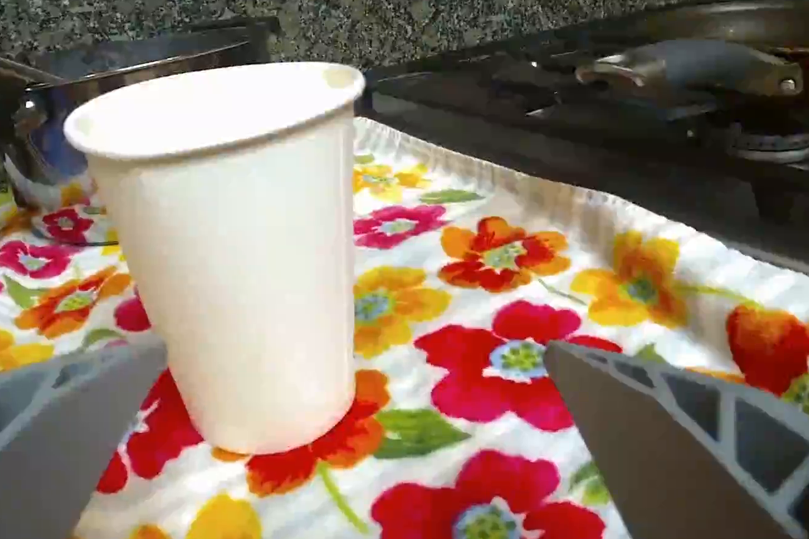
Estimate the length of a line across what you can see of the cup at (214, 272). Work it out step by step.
True size ≈ 12.1 cm
Endpoints: (214, 69), (214, 445)
Apparent size = 445 − 69 = 376 px
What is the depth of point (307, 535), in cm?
15.1
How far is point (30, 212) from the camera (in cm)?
36.6
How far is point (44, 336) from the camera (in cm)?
26.2
